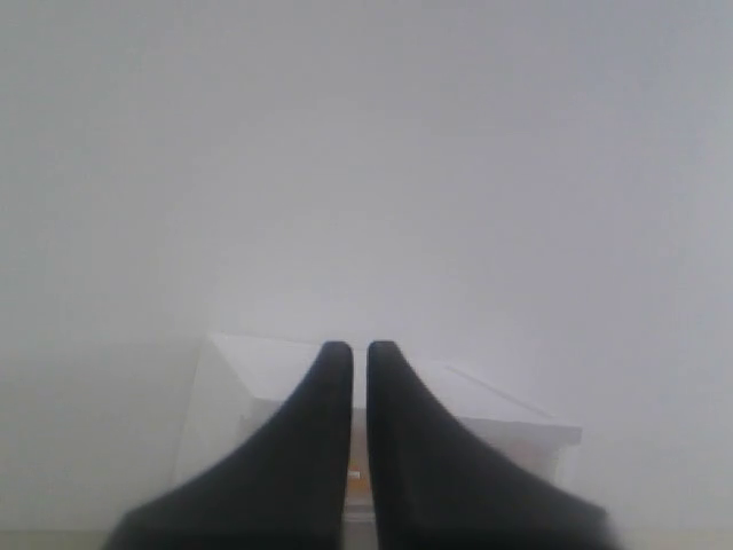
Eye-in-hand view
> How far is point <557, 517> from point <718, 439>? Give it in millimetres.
1099 mm
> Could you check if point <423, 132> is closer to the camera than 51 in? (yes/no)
yes
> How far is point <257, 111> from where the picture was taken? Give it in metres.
0.632 m
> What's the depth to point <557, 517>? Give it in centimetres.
5.2 cm
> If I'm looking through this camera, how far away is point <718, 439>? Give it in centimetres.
94.5 cm
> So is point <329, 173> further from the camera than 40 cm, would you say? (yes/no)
yes
